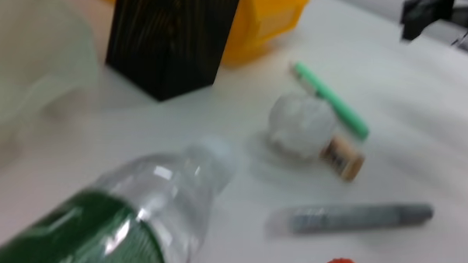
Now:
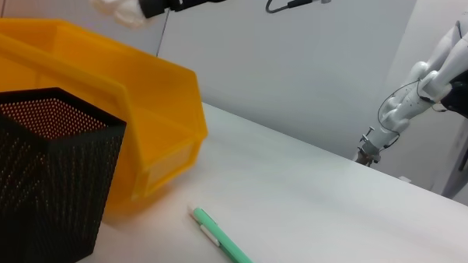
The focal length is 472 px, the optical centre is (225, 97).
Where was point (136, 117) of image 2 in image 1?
out of view
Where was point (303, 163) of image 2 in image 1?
[400, 43]
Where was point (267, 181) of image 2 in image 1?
[362, 54]
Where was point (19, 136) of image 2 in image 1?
out of view
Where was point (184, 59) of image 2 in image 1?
out of view
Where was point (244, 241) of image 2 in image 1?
[339, 95]
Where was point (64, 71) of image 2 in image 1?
out of view
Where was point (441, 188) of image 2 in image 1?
out of view
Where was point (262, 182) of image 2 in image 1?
[358, 54]
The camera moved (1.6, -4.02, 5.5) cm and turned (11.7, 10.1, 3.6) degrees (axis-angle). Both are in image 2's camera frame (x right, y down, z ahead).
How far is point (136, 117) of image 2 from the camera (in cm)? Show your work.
Match in image 1: out of view, so can't triangulate
Depth ≈ 53.0 cm
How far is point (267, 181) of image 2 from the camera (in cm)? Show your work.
Match in image 1: (362, 54)
Lens distortion: small
Without the rotation = (362, 54) rotated by (-11.7, -10.1, -3.6) degrees = (275, 145)
Disparity in y = 145 - 181 = -36 px
Pixels from centre = 145 - 97 = 48 px
Depth = (focal length · move down - pixels from centre · move ahead) / disparity = (472 · (-4.02) - 48 · 5.5) / (-36) = (-1897.44 - 264) / (-36) = -2161.44 / (-36) = 60.0 cm
